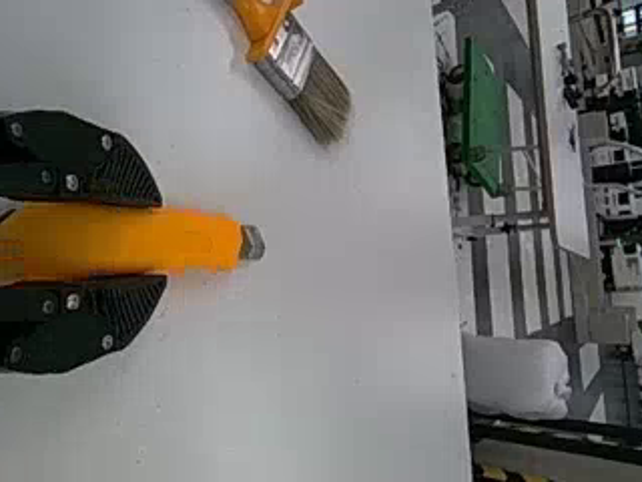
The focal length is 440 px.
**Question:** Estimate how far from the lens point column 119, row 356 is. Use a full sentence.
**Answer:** Point column 119, row 356 appears at a camera distance of 0.19 m.

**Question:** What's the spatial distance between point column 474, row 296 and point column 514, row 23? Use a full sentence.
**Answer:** Point column 474, row 296 and point column 514, row 23 are 3.13 m apart.

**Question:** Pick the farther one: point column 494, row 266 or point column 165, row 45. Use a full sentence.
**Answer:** Looking at point column 494, row 266 and point column 165, row 45, the one further back is point column 494, row 266.

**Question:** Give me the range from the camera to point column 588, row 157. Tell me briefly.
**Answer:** Point column 588, row 157 sits 6.63 m from the camera.

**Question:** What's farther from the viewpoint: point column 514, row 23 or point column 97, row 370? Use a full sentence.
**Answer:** Of point column 514, row 23 and point column 97, row 370, the more remote from the camera is point column 514, row 23.

